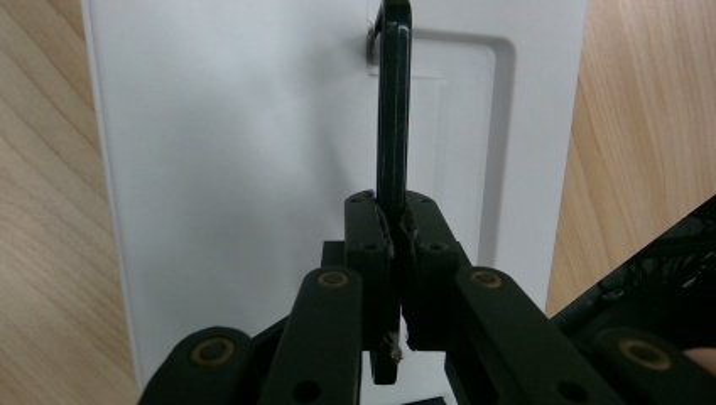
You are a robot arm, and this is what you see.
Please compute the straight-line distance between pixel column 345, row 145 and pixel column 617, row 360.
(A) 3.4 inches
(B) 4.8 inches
(B)

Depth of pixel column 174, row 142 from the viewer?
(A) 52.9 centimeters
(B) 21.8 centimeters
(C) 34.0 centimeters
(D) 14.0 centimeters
(D)

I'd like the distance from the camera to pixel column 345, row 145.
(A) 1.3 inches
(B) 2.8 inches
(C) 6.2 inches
(C)

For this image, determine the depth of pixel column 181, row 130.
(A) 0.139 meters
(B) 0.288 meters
(A)

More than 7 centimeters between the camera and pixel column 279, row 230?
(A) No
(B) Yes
(B)

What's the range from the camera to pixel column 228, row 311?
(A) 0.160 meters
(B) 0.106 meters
(A)

